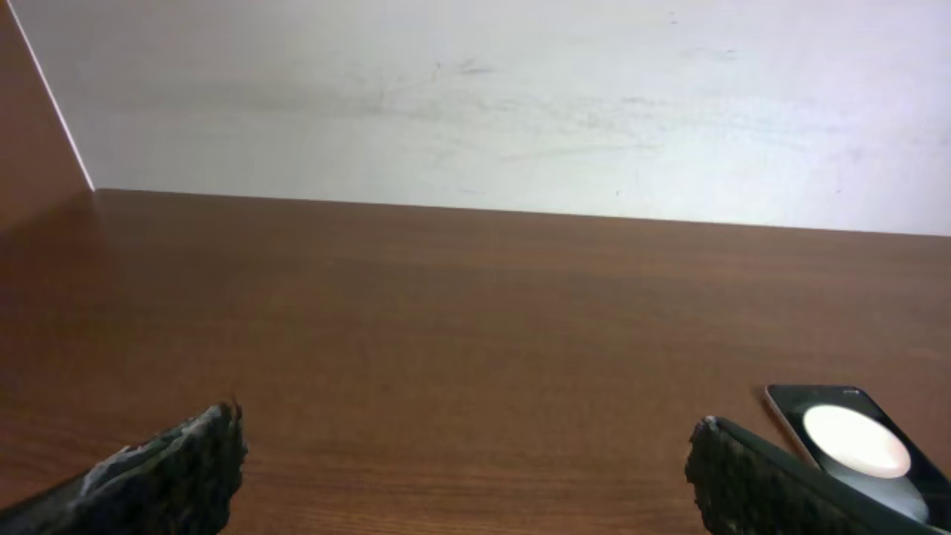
the phone forward distance from tips along the approach axis	16.7 centimetres.
the phone sideways distance from gripper	Right by 24.1 centimetres.
